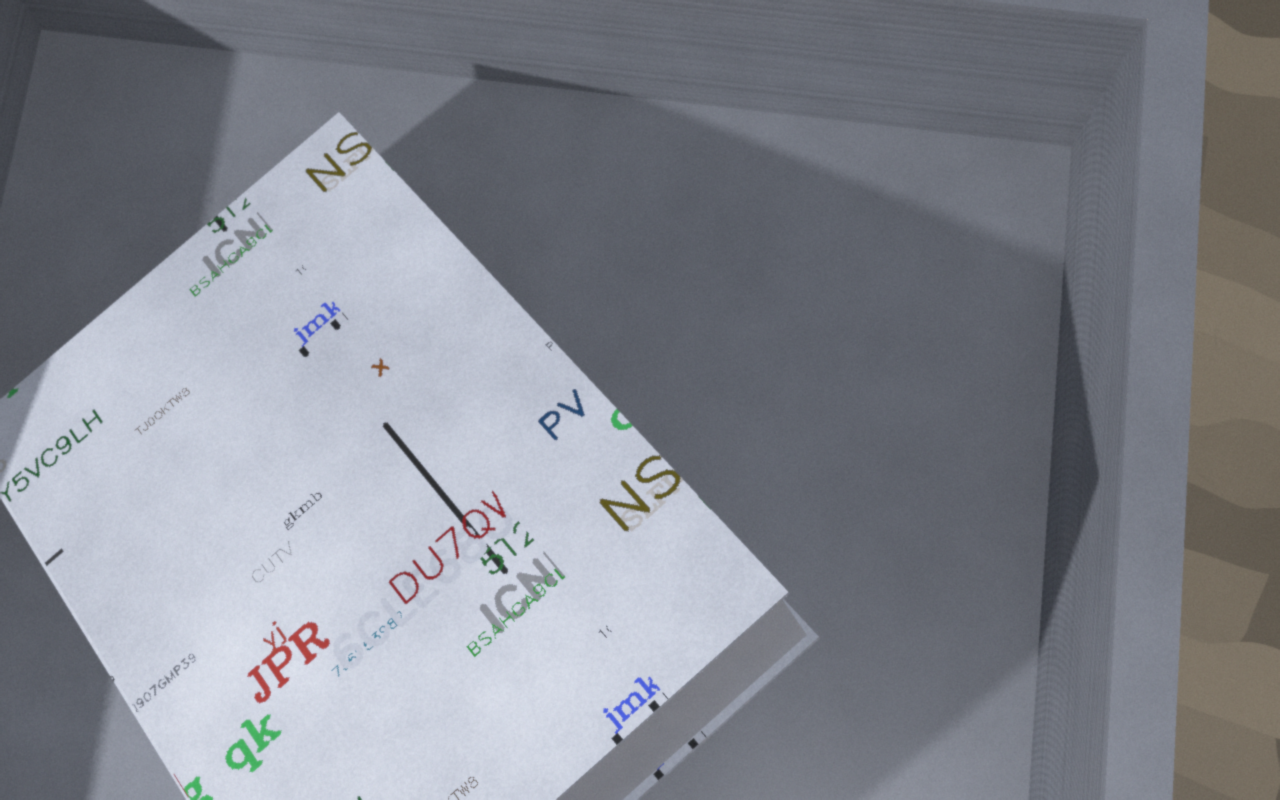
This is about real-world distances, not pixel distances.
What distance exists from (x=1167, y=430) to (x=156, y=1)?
266 millimetres

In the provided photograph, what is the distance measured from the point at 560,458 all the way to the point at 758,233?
11.8cm

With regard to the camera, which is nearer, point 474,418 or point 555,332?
point 474,418

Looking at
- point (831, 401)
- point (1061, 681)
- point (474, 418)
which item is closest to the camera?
point (474, 418)

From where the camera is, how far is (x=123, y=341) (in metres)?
0.414

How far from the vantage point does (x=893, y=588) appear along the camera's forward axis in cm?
43.3

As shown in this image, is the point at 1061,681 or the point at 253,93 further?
the point at 253,93

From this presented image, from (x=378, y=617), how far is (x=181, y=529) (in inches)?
2.17

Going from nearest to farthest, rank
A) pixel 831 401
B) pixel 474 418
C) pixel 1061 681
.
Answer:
1. pixel 474 418
2. pixel 1061 681
3. pixel 831 401

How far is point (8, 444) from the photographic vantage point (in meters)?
0.411

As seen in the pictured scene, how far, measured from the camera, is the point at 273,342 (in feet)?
1.312

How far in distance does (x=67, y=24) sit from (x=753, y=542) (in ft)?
0.737

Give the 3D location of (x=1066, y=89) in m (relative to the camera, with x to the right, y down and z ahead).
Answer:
(0.104, -0.075, 0.431)

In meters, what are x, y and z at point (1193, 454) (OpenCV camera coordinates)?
(0.139, 0.014, 0.445)

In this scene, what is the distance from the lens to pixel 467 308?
1.271 feet

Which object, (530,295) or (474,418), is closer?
(474,418)

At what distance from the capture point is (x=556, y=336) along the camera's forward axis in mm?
450

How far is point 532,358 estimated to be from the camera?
376 millimetres

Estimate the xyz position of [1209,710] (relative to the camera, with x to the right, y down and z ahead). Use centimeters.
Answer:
(13.8, 7.5, 42.9)

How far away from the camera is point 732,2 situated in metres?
0.409

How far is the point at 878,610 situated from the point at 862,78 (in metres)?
0.131

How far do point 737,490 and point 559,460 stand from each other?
8.7 centimetres

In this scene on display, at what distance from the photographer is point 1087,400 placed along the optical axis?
0.408 m
